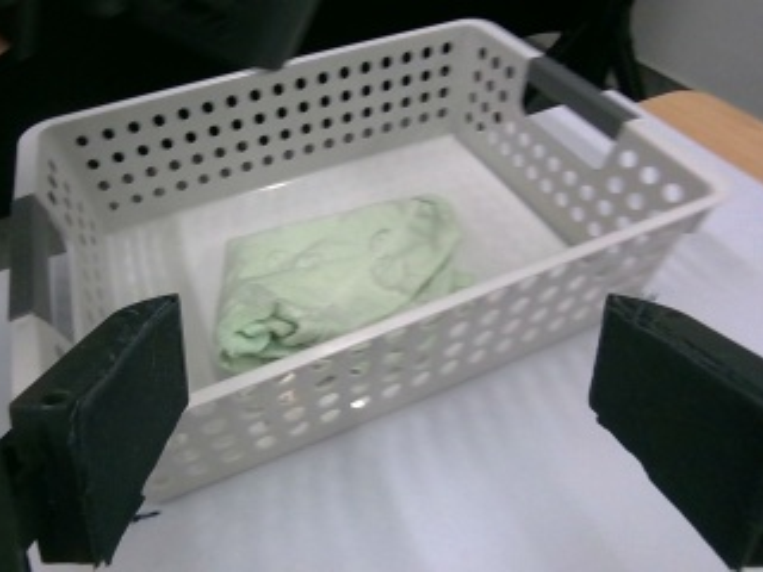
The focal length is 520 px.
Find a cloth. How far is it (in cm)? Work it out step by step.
Location: (339, 277)
Edges: (217, 312), (459, 232)
Size in the image = √((459 − 217)² + (312 − 232)²) = 255 px
Real size ≈ 13.6 cm
Distance = focal length × real size ÷ size in the image = 520 × 13.6 ÷ 255 = 27.7 cm
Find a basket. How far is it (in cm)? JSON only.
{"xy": [363, 358], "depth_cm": 19.8}
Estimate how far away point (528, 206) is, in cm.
33.6
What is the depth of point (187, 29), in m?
0.133
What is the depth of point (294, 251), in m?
0.300
